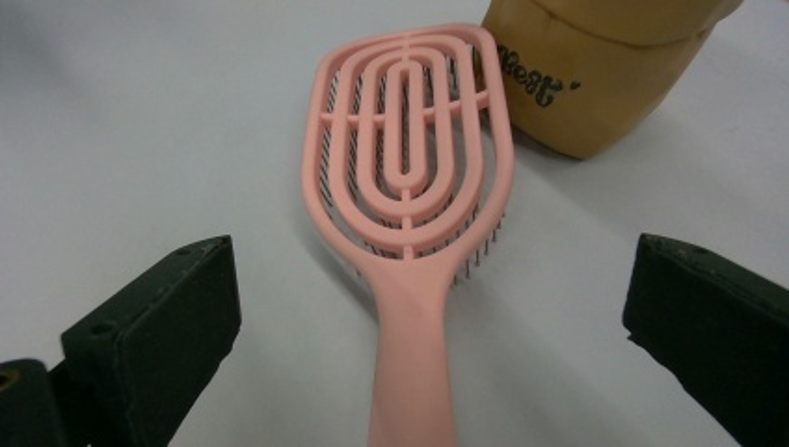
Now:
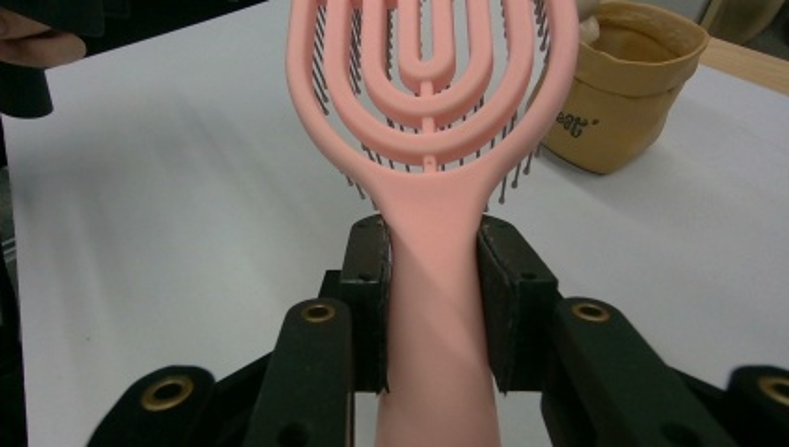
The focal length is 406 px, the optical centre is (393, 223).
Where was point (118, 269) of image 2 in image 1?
out of view
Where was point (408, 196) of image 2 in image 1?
moved
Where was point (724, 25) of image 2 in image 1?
out of view
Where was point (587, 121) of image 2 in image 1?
[561, 84]
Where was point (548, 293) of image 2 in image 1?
on the gripper
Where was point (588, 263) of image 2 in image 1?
[554, 313]
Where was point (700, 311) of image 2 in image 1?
hidden
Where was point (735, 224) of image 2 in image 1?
[765, 239]
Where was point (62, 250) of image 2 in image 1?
out of view
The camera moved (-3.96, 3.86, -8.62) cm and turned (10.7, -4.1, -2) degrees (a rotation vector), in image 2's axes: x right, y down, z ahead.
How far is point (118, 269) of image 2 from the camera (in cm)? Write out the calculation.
Same point in image 1: out of view, so can't triangulate
Depth ≈ 24.0 cm
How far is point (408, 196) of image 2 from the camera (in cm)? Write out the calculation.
Same point in image 1: it moved, so can't triangulate
Depth ≈ 8.0 cm
